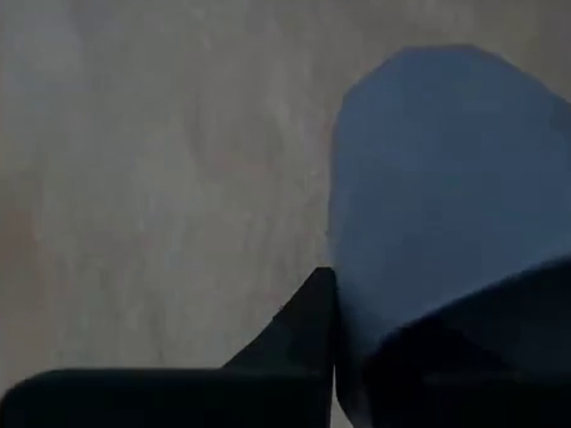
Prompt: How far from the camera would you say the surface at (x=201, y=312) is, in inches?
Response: 8.1 inches

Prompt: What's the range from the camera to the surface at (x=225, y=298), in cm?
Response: 20.6 centimeters

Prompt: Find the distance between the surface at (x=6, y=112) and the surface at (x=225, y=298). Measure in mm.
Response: 167 millimeters

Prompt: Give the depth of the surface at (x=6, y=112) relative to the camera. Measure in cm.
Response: 23.7 centimeters

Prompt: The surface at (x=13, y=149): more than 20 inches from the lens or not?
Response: no

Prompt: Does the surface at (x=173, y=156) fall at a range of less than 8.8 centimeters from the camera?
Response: no

